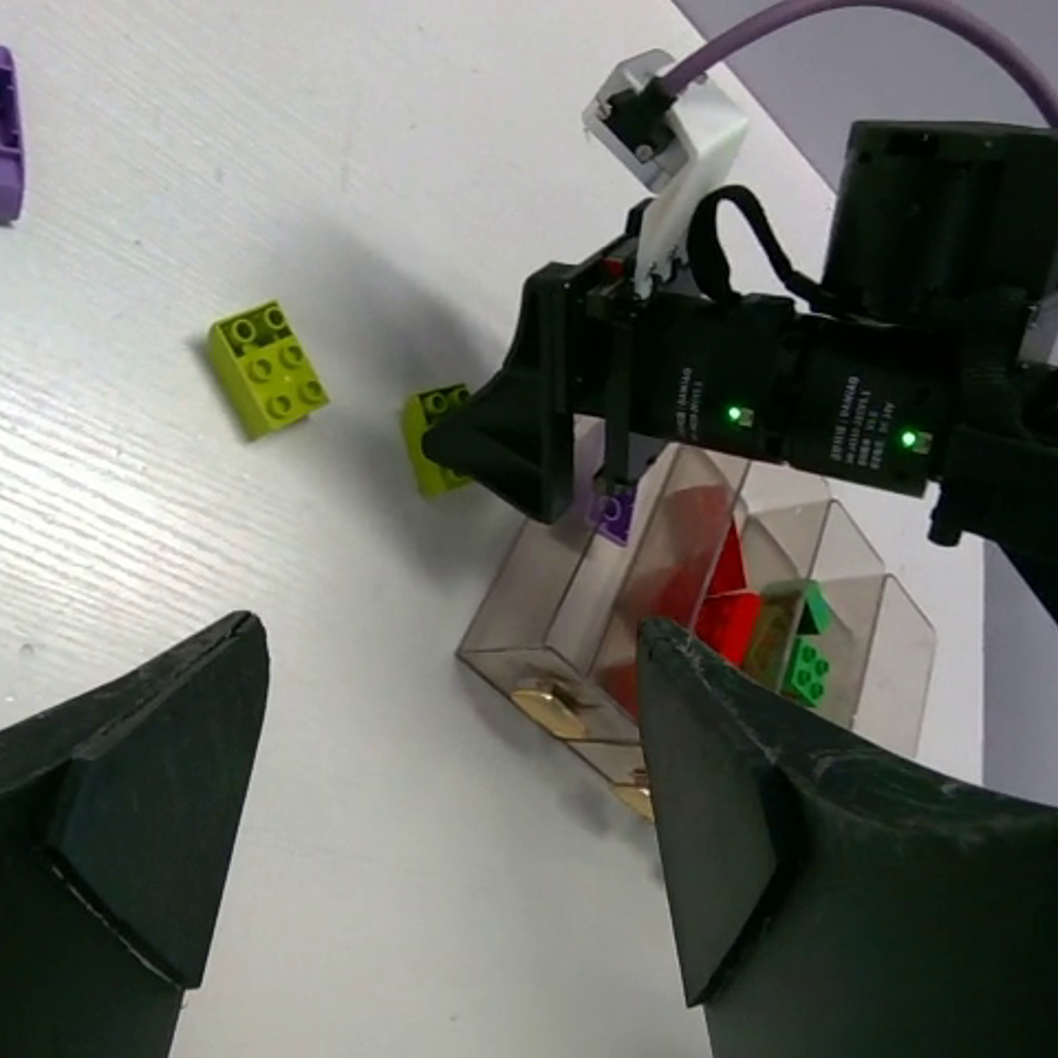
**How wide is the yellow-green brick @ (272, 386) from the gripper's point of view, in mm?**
I'd estimate 36 mm.

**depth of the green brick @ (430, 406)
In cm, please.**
Around 40 cm.

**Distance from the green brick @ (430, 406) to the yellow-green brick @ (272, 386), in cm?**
It's about 8 cm.

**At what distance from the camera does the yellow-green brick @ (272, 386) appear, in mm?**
The yellow-green brick @ (272, 386) sits about 349 mm away.

